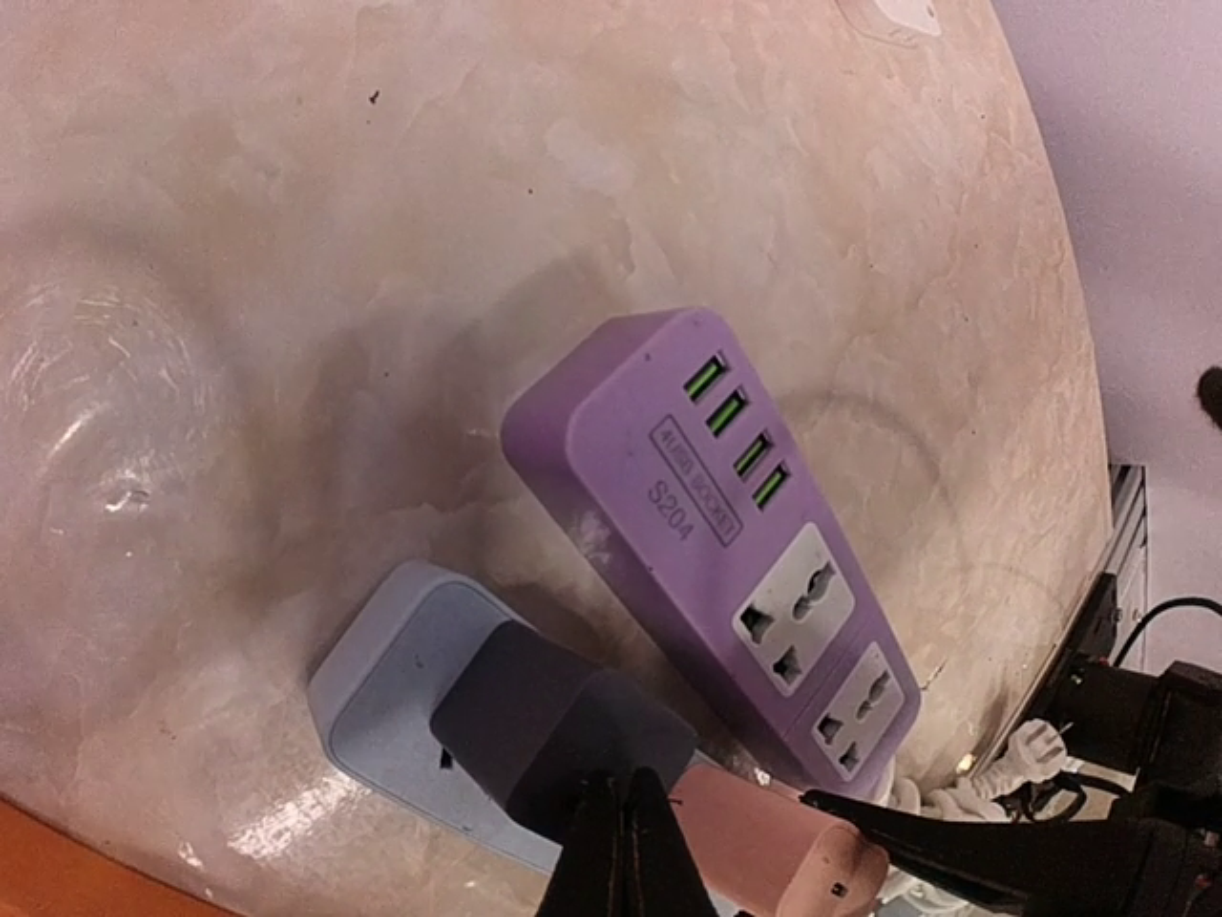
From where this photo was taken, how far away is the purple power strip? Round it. Close to 0.13 m.
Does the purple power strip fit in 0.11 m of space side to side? Yes
